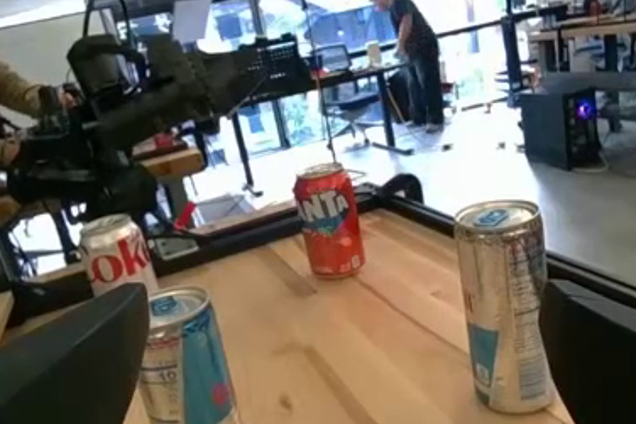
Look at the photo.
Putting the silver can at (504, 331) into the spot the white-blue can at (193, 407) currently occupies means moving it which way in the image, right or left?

left

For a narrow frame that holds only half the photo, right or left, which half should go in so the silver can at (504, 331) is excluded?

left

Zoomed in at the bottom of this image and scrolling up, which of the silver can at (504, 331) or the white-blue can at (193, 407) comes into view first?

the white-blue can

